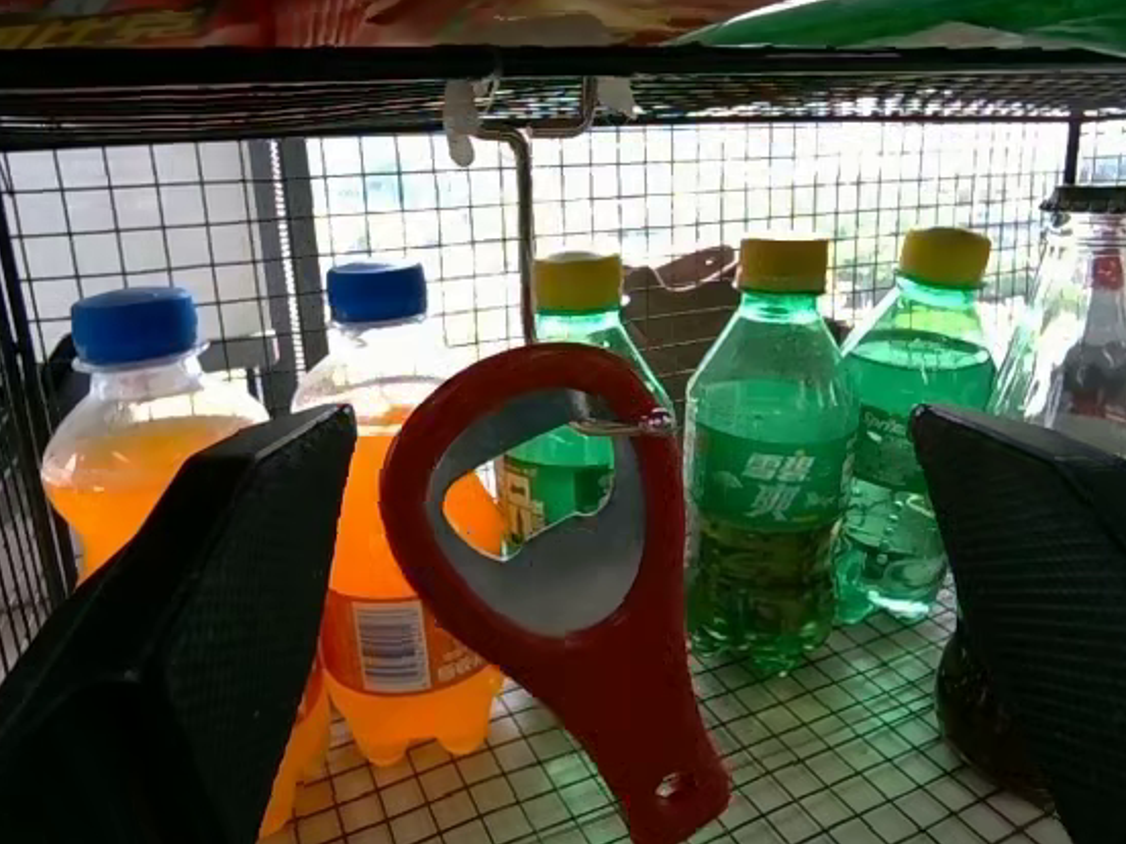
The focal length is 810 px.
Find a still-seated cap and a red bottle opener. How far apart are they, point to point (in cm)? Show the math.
Still-seated cap: at (131, 325), depth ≈ 20.5 cm
Red bottle opener: at (602, 665), depth ≈ 13.7 cm
Gap in the image plane ≈ 13.2 cm
Depth gap = 20.5 - 13.7 = 6.8 cm
Total distance = √(gap in the image plane² + depth gap²) = √(13.2² + 6.8²) = 14.8 cm
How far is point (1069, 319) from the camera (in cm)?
23.6
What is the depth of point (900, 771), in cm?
25.5
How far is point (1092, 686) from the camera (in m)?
0.07
